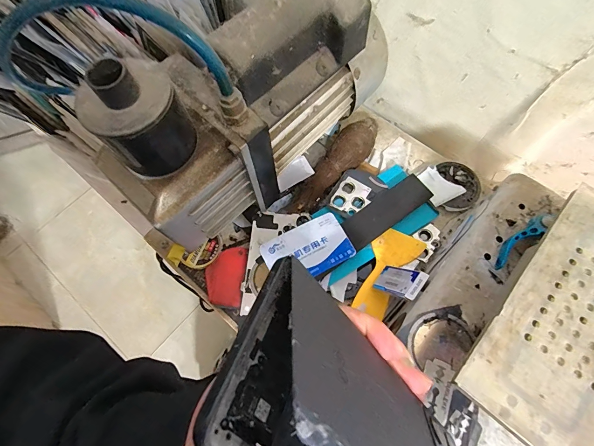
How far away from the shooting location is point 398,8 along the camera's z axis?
14.21 inches

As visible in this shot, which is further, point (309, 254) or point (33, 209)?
point (33, 209)

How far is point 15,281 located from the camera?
1.37 m

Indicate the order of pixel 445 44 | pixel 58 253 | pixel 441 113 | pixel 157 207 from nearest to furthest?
pixel 157 207
pixel 445 44
pixel 441 113
pixel 58 253

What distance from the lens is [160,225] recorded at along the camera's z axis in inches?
9.00

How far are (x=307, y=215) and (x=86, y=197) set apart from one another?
1530 mm

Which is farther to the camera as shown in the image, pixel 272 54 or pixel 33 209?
pixel 33 209

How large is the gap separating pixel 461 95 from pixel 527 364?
0.31 meters

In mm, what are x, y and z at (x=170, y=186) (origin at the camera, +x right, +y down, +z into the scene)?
(-88, -25, 226)

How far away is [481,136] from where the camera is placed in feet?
1.32

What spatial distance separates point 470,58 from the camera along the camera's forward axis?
348 millimetres

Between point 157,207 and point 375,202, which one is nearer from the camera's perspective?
point 157,207

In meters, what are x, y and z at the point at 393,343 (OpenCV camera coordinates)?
(0.048, 0.060, 0.162)

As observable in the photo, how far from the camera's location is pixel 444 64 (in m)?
0.37

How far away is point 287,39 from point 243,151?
3.45 inches

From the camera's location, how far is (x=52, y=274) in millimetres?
1427

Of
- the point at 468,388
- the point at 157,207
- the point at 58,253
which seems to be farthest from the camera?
the point at 58,253

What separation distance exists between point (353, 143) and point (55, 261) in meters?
1.60

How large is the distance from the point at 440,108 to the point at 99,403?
1.483 ft

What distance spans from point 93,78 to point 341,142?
242mm

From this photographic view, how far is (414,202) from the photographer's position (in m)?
0.34

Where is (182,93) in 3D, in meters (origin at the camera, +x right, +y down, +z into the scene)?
(-0.085, -0.096, 0.239)

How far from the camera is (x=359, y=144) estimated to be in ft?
1.17
